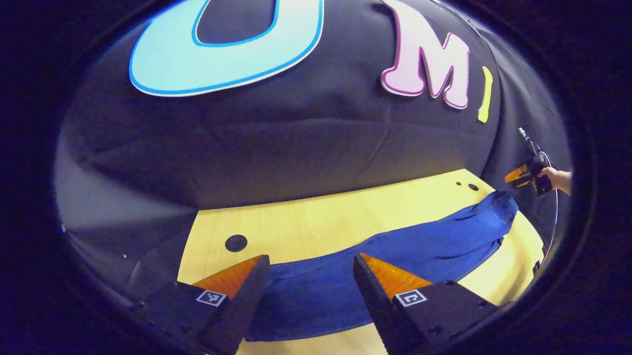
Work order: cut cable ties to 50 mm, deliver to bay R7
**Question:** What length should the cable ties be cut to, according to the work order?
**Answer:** 50 mm

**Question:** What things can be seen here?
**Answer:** Wooden table, dark blue fabric, black curtain, colourful letters, orange and black grippers, a hand

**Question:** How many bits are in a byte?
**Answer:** Eight

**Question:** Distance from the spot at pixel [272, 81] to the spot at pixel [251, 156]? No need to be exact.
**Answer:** Roughly 6 inches in a straight line.

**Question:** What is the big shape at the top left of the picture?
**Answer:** A light blue letter

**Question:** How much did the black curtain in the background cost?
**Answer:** I can't tell the curtain's price from a photo.

